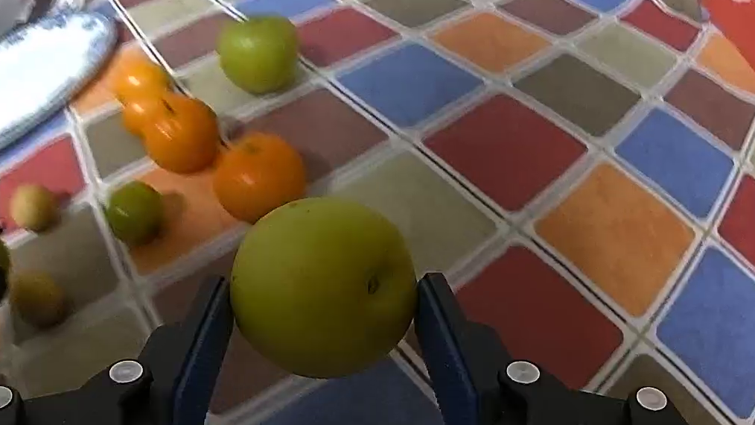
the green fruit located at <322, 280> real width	47 mm.
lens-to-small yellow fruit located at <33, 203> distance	210 mm.
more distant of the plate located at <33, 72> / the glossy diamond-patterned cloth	The plate.
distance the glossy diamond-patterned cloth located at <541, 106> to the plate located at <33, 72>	404 mm.
